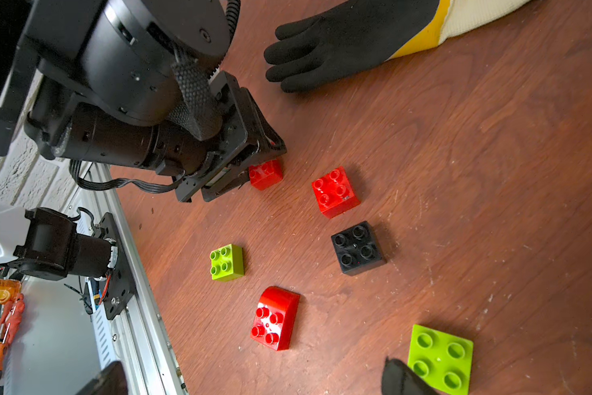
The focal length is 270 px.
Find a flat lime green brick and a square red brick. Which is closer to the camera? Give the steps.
Flat lime green brick: pixel (441, 362), depth ≈ 16.3 cm
Square red brick: pixel (335, 193), depth ≈ 23.5 cm
Depths: 16.3 < 23.5
Answer: flat lime green brick
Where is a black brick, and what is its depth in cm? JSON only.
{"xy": [358, 247], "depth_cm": 21.3}
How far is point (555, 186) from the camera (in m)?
0.167
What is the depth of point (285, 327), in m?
0.236
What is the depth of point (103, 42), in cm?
12.8
